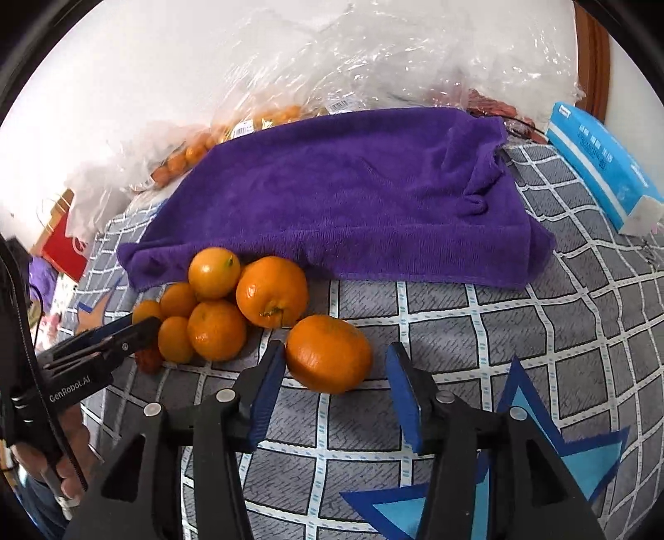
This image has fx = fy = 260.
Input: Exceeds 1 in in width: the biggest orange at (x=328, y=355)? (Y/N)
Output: Y
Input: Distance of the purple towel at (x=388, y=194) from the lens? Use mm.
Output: ~195 mm
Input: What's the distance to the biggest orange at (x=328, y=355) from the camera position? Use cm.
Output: ~10.4 cm
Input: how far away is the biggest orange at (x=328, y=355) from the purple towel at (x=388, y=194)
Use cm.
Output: ~14.4 cm
